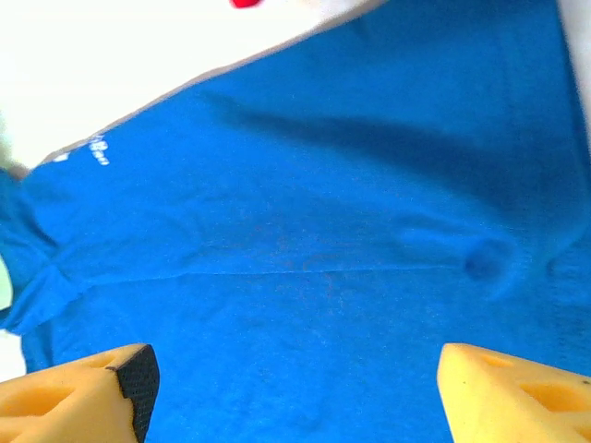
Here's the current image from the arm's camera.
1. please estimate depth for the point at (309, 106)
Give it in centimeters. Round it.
19 cm
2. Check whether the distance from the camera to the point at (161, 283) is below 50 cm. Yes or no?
Yes
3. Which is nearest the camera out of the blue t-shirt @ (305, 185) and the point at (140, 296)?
The blue t-shirt @ (305, 185)
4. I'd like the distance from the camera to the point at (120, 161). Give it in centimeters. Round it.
29 cm
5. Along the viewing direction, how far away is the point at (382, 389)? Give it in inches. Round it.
8 in
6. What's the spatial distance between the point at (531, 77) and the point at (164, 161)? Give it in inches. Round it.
9 in
